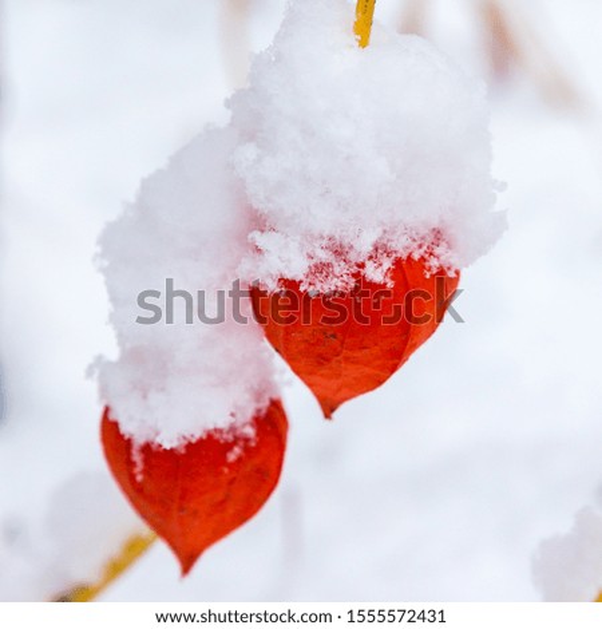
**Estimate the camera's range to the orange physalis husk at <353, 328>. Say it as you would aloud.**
Two hundred forty-two millimetres.

